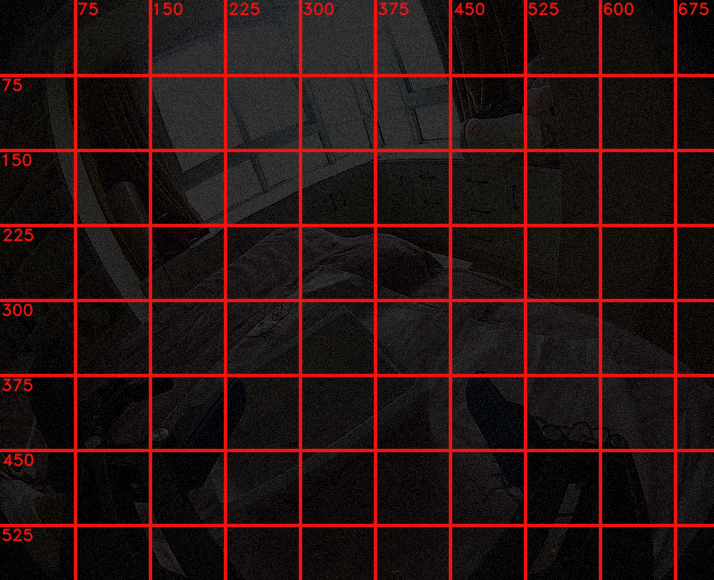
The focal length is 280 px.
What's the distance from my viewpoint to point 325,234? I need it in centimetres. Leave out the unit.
93.8

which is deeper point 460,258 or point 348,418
point 460,258

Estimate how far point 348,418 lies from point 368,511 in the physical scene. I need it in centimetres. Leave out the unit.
14.9

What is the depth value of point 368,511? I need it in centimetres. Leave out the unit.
26.8

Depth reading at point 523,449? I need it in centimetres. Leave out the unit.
6.1

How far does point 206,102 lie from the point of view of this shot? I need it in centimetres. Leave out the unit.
152.6

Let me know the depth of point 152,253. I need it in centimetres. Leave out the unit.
139.5

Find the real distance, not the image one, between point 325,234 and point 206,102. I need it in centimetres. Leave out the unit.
181.0

